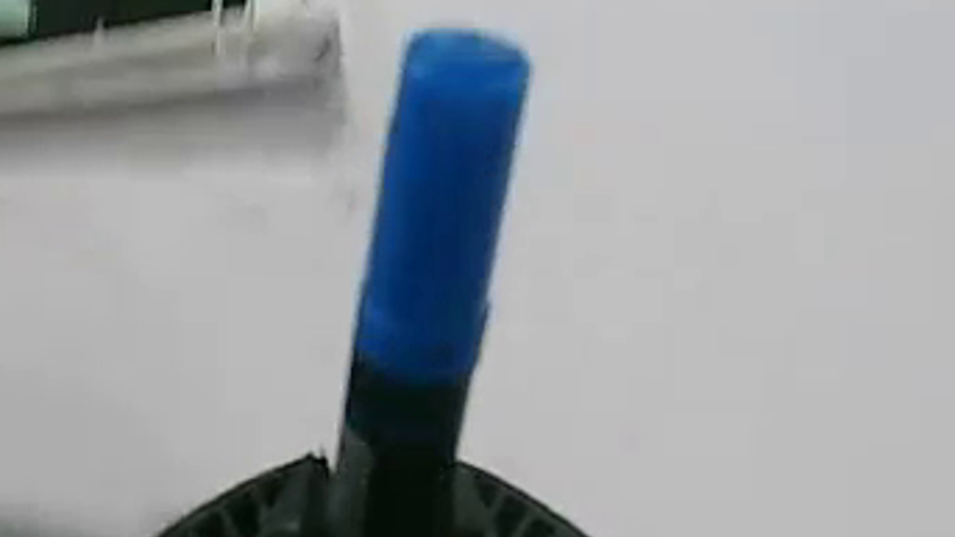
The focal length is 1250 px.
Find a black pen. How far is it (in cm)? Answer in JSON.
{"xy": [432, 204], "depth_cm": 10.7}
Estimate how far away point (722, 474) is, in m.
0.45
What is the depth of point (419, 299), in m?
0.11
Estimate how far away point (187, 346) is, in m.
0.67
